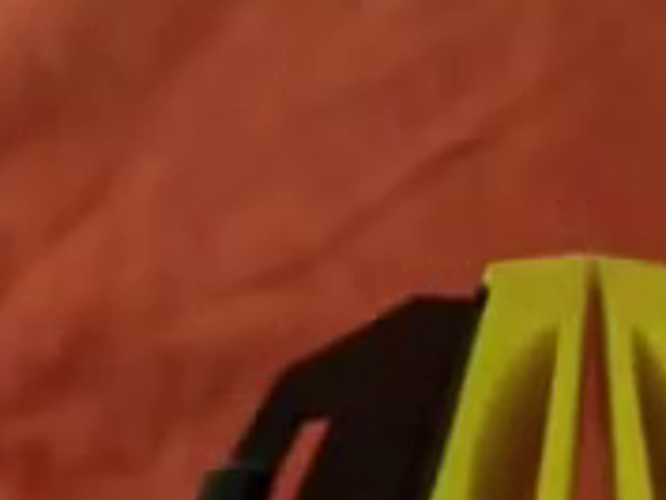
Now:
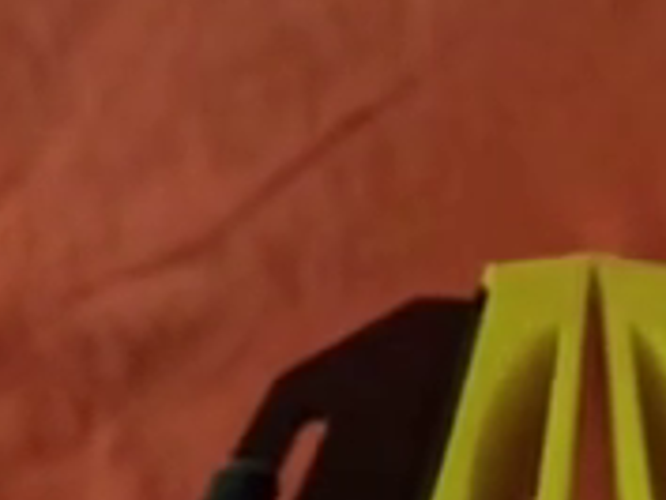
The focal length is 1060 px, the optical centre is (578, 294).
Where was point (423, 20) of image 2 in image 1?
[533, 72]
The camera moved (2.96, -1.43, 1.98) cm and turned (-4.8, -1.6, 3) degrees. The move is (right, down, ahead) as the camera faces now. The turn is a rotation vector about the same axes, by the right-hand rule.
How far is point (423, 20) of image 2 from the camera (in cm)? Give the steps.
Same point in image 1: (533, 72)
Lens distortion: small
With the camera's turn undone = (533, 72) rotated by (4.8, 1.6, -3) degrees = (548, -20)
Shift in x = 548 - 423 = 125 px
Pixels from centre = 548 - 578 = -30 px
Depth = (focal length * move right - pixels from centre * move ahead) / shift = (1060 * 2.96 - (-30) * 1.98) / 125 = (3137.6 - (-59.4)) / 125 = 3197 / 125 = 25.6 cm
